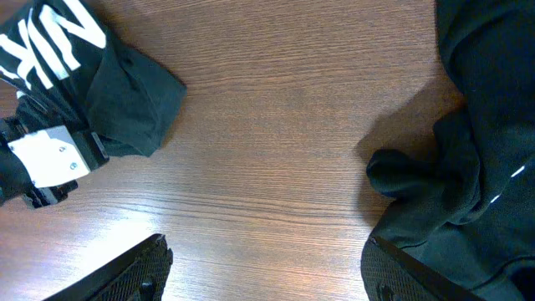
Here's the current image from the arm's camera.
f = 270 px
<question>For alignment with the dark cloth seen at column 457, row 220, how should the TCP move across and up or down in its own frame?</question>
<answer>Right 16.4 cm / down 7.9 cm.</answer>
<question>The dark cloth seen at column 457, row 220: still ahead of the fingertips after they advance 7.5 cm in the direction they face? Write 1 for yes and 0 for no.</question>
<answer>1</answer>
